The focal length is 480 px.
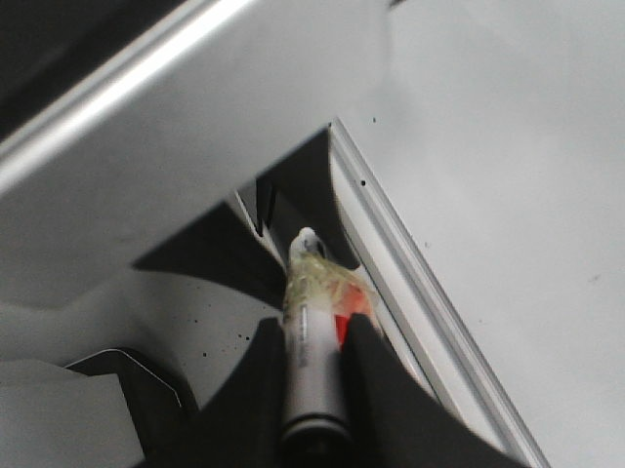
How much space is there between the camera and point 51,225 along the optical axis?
61 mm

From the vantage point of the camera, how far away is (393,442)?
0.066m

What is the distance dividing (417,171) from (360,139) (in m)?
0.052

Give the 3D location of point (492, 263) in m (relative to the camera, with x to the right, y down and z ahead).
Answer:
(0.084, 0.019, 0.228)

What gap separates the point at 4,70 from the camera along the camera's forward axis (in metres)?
0.047

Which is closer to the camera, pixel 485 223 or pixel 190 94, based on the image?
pixel 190 94

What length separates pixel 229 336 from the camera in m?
1.147

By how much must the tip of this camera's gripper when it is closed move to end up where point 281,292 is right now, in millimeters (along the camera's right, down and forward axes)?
(-12, -9, 41)

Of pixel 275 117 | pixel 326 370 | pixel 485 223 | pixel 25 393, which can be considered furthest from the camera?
pixel 25 393

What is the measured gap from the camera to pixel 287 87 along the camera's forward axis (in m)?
0.064

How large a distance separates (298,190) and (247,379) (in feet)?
0.250

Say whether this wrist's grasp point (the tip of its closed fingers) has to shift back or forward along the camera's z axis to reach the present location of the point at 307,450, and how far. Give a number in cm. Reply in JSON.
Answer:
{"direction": "back", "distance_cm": 3.8}

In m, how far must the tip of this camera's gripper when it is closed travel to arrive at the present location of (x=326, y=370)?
0.023

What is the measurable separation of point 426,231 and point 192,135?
0.213 metres

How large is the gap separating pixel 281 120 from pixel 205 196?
1.7 cm

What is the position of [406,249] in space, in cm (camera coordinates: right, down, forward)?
(5.3, 1.5, 27.9)

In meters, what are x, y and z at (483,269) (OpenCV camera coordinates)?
(0.081, 0.022, 0.233)

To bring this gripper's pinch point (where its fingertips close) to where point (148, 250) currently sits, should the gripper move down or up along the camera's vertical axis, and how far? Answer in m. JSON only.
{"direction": "up", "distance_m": 0.028}

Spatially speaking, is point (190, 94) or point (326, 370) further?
point (326, 370)

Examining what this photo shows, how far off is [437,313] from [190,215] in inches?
8.66

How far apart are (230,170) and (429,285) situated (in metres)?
0.216

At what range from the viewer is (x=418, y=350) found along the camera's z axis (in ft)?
0.987

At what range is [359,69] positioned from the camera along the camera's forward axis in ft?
0.221

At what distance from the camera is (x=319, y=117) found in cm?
7.1

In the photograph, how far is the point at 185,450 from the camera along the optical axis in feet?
0.212

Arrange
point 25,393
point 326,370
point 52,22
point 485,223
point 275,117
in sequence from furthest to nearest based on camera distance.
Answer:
point 25,393 > point 485,223 > point 326,370 > point 275,117 > point 52,22

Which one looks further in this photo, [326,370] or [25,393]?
[25,393]
